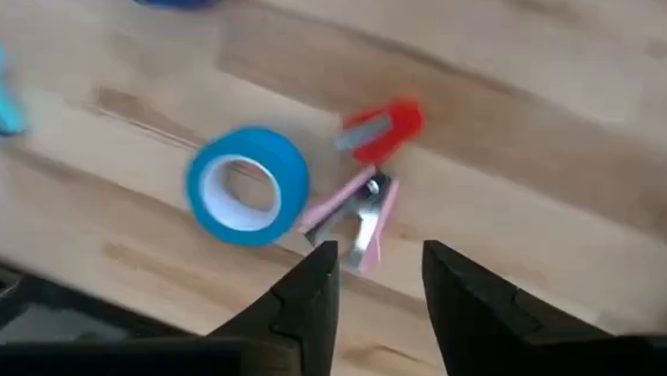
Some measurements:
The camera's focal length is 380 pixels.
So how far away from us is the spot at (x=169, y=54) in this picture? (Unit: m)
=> Around 0.203 m.
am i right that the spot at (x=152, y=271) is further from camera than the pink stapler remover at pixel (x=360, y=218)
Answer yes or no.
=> yes
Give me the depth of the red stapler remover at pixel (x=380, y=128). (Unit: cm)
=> Roughly 18.9 cm from the viewpoint.
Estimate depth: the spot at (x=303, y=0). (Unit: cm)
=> Somewhere near 18.2 cm.
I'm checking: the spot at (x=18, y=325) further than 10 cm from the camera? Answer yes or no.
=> yes
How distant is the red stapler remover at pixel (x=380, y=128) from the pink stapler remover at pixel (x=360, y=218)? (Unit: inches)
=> Around 2.0 in.
